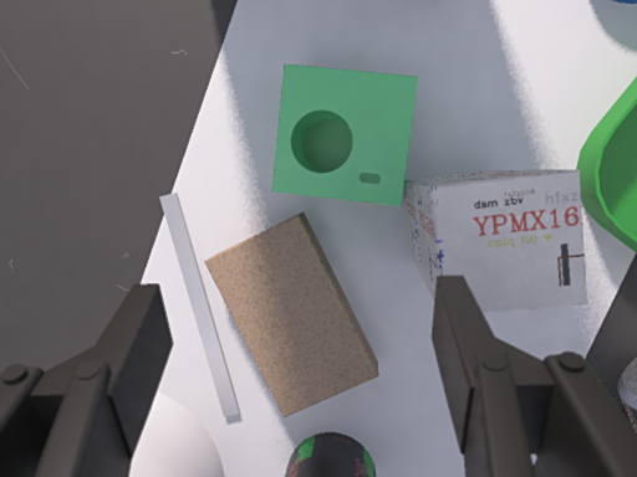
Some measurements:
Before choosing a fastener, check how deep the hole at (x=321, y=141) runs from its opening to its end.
0.048 m.

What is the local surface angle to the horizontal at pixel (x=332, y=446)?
90 degrees.

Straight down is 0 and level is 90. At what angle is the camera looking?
9 degrees.

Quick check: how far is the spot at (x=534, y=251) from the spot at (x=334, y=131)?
0.146 m.

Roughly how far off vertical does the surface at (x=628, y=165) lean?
90 degrees.

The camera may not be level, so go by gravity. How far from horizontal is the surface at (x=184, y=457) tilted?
88 degrees.

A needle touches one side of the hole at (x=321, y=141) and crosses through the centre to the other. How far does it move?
0.029 m.

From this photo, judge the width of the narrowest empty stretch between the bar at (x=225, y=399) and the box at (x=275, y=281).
0.012 m.

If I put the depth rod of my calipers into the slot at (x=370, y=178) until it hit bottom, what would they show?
0.005 m.

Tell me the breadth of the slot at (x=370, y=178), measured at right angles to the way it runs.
0.005 m.

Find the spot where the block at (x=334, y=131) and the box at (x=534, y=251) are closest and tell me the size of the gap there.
0.004 m.

